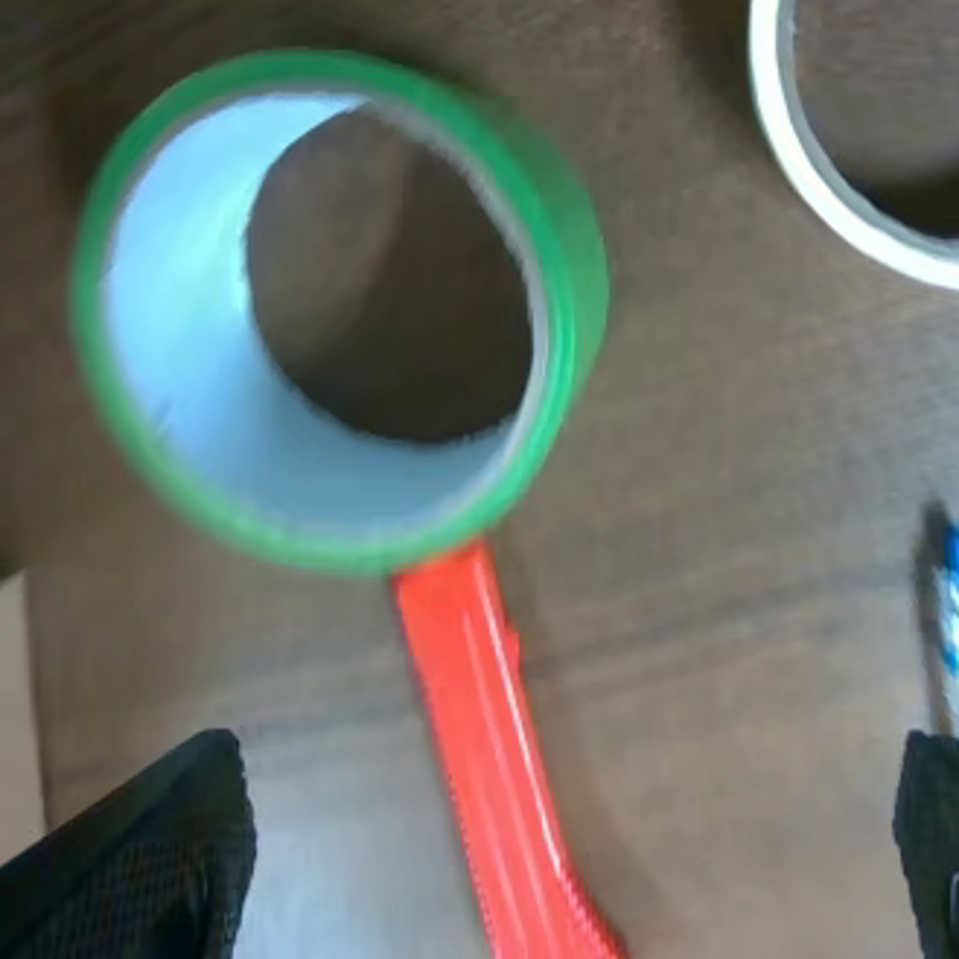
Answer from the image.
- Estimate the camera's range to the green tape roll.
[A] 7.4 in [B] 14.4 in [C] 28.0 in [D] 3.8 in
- A
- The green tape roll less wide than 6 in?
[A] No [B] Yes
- B
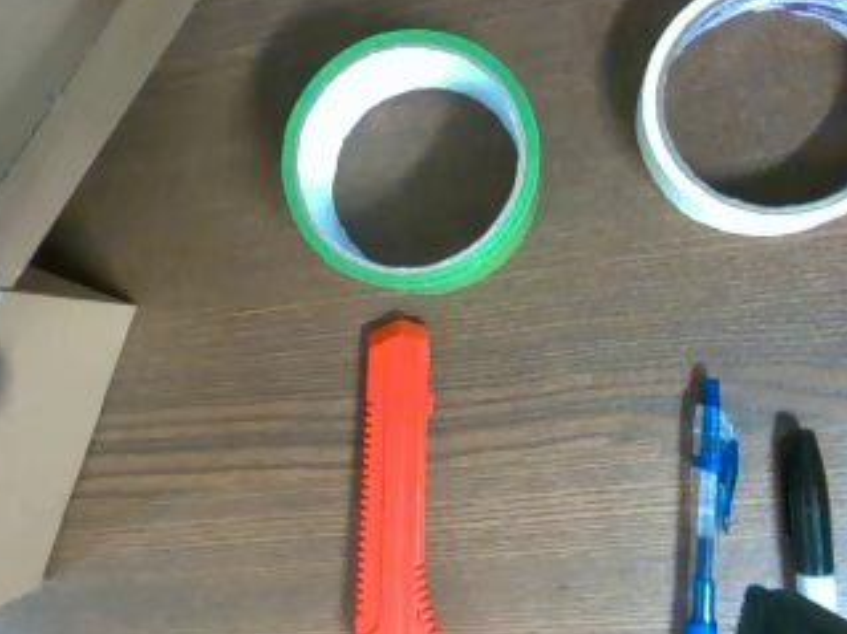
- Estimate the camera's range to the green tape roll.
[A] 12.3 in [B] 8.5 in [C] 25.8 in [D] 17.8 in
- A
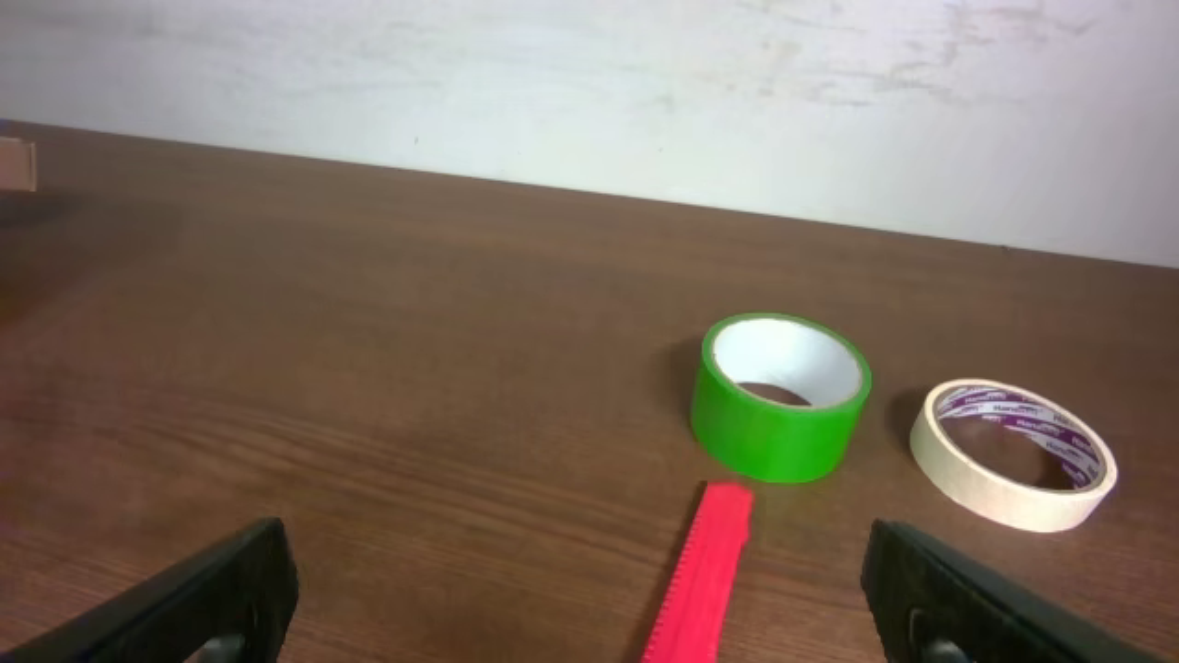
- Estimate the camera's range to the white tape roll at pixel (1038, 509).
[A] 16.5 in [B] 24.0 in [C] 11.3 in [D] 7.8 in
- C
